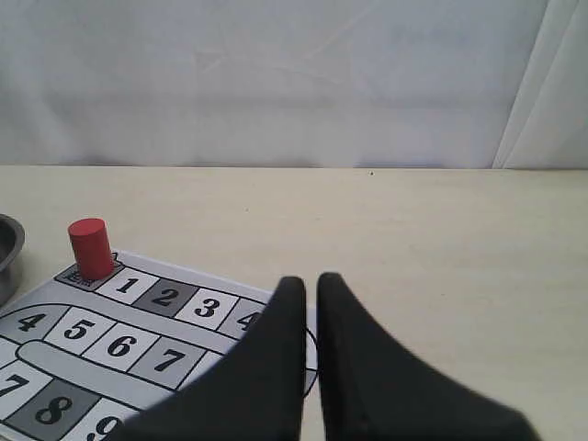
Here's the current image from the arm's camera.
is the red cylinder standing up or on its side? standing upright
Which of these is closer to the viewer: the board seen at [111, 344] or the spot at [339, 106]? the board seen at [111, 344]
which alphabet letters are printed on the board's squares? The squares have numbers printed on them, not letters.
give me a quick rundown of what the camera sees A light tabletop with a white and grey numbered board on the left, and a red cylinder near its far corner. Part of a dark metallic round container shows at the left edge, and dark gripper fingers reach in from the bottom. There's a pale backdrop behind the table, and the right side of the table is clear.
